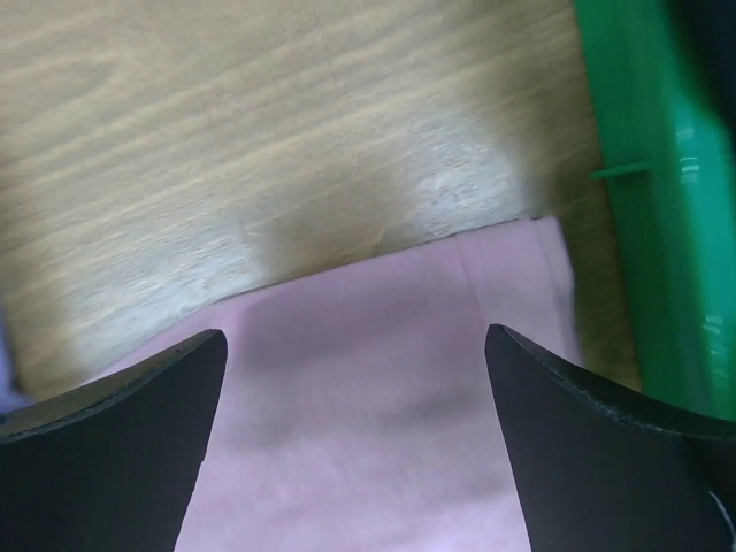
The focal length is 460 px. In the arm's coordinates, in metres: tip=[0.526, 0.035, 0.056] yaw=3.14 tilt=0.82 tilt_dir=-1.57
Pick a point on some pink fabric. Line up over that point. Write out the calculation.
Pink fabric: pixel (357, 439)
Going straight down, the gripper lands at: (357, 327)
Error right in the image ≈ -0.001 m
Error up in the image ≈ -0.044 m
Image right, in the arm's axes = (cos(yaw), sin(yaw)) = (cos(3.14), sin(3.14)) = (-1.000, 0.002)
Image up, in the arm's axes = (-sin(yaw), cos(yaw)) = (-0.002, -1.000)
Move = error right × image right + error up × image up = -0.001 × (-1.000, 0.002) + (-0.044) × (-0.002, -1.000) = (0.001, 0.044) m
Target = tip + move = (0.526, 0.035) + (0.001, 0.044) = (0.527, 0.079) m
Length of the move = √(0.001² + 0.044²) = 0.044 m
Lined up to begin with (within 0.02 m)? 0.044 ≥ 0.02, so no
